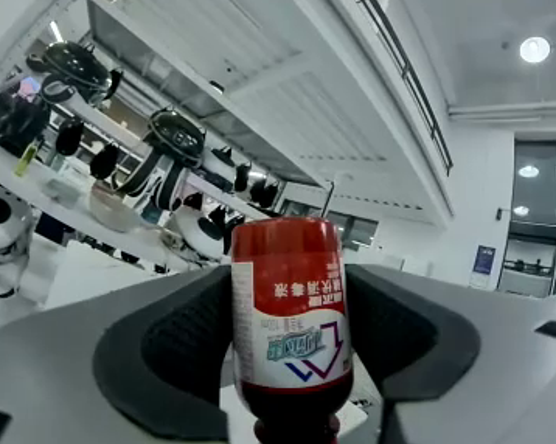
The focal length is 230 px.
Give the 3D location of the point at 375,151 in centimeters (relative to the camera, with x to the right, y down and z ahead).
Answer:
(130.5, -89.8, 287.6)

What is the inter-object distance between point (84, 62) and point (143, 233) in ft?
2.967

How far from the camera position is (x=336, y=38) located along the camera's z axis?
125.0 centimetres

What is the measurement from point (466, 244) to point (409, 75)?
2937 millimetres

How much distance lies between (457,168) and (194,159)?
4727mm

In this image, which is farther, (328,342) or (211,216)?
(211,216)

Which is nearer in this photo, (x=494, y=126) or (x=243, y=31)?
(x=243, y=31)

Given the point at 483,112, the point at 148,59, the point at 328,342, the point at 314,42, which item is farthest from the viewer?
the point at 483,112

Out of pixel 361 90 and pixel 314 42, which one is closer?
pixel 314 42

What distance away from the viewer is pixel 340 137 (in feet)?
9.564

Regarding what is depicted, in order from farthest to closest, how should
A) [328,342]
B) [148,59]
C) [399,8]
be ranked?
[399,8]
[148,59]
[328,342]

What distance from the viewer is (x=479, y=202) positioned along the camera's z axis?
11.041 feet

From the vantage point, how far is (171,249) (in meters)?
1.239

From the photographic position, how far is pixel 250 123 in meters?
1.185

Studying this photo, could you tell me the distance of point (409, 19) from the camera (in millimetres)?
2404

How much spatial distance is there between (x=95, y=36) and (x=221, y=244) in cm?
149.5

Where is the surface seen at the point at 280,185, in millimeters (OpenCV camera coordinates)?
(20, -329, 2135)

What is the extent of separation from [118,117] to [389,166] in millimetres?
5657

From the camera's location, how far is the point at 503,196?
307.8cm

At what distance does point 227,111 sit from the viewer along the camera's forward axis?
1139 mm

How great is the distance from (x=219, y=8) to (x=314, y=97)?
1.347 metres

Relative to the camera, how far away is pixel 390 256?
12.826ft

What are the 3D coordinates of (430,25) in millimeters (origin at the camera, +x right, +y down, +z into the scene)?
(2460, -2931, 2383)
